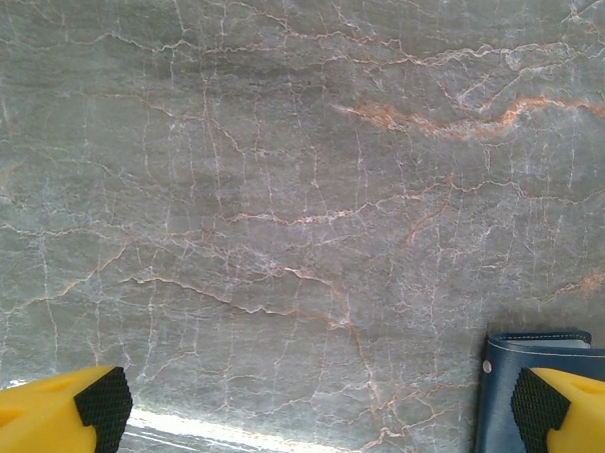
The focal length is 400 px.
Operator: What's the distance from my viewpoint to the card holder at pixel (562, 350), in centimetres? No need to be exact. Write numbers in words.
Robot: Twenty-one centimetres
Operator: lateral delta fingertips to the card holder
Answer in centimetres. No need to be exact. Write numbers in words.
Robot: Thirteen centimetres right
